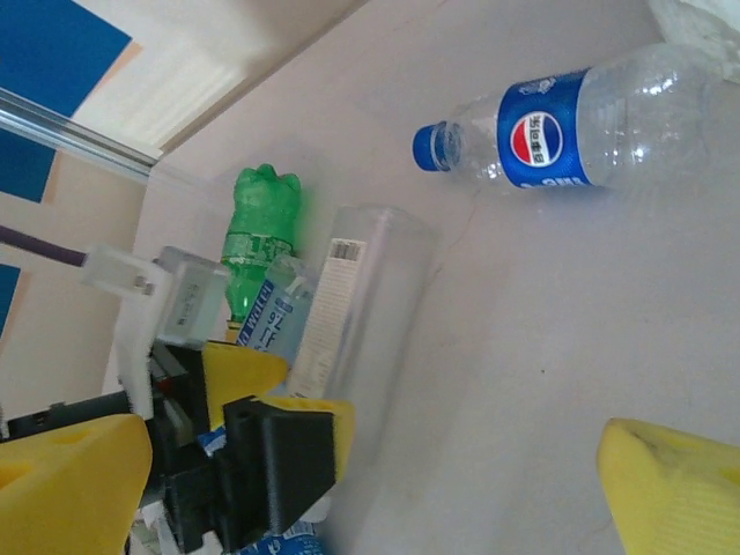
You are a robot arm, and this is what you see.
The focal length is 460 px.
- Which way must the camera pan, left or right, for the Pepsi bottle at (618, 121) to arrive at the middle of the frame?
- Right
- In the camera's view, shifting the gripper which way, left or right, would narrow the sideways gap to the green bottle at (260, 234)?
- Left
- Which side of the blue cap at (428, 147) needs a block so the Pepsi bottle at (618, 121) can't slide sideways into it, right or left, from the camera's view?
- Right
- Suppose someone insists the green bottle at (260, 234) is not closer to the camera than the Pepsi bottle at (618, 121). Are they wrong or right?
- Right
- If the green bottle at (260, 234) and the blue cap at (428, 147) exchange spots in this image, where does the blue cap at (428, 147) sit relative to the green bottle at (260, 234), left or right?
- Left
